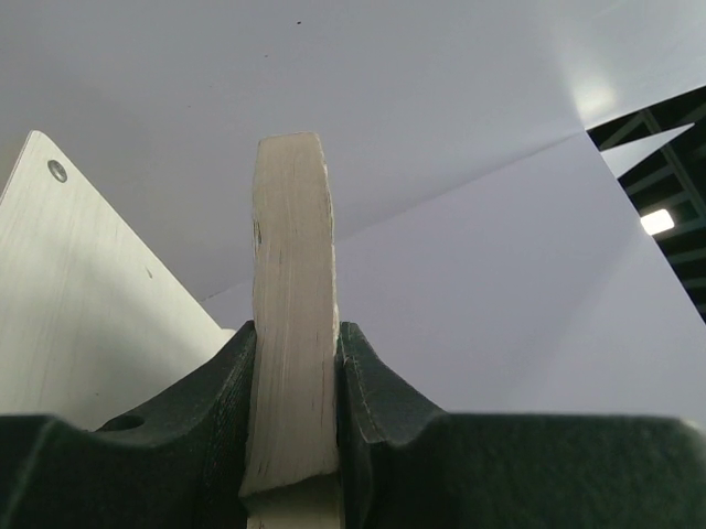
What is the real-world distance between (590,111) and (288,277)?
795 mm

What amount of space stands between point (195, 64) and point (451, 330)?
681 mm

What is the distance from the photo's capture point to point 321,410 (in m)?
0.110

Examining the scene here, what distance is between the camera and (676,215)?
104.71 inches

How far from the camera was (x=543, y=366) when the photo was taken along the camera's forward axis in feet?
2.749

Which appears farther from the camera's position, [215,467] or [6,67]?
[6,67]

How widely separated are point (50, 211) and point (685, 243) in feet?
10.311

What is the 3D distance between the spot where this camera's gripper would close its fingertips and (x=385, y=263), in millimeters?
756

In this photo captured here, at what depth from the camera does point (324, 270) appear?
0.132 meters

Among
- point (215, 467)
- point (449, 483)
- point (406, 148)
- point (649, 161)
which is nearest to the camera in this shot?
point (449, 483)

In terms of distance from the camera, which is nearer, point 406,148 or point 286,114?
point 286,114

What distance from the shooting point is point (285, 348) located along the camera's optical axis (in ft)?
0.392

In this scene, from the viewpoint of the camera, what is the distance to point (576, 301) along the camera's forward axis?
2.791 ft

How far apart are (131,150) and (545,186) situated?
2.461 ft

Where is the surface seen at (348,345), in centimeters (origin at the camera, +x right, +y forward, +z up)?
(-0.1, 11.8, -2.0)

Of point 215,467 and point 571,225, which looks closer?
point 215,467

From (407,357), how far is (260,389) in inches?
30.51

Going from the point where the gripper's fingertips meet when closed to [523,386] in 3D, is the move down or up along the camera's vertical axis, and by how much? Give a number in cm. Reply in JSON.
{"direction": "down", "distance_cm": 18.9}

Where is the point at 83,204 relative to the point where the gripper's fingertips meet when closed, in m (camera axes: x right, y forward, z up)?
(-0.124, 0.092, 0.052)

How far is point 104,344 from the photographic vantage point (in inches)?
8.15

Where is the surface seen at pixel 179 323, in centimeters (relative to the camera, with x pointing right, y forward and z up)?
(-11.0, 29.6, -3.7)

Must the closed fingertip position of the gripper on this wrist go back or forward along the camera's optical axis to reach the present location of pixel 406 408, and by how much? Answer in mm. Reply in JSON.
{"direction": "back", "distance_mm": 67}

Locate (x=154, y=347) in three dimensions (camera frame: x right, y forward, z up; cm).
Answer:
(-10.7, 25.2, -4.5)

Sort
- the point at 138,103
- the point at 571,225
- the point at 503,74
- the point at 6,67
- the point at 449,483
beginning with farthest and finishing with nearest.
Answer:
the point at 571,225
the point at 503,74
the point at 138,103
the point at 6,67
the point at 449,483

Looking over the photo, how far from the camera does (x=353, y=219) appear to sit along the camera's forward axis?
82.0cm

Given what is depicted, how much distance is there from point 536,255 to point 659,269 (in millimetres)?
199

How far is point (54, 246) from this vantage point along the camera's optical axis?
0.201 m
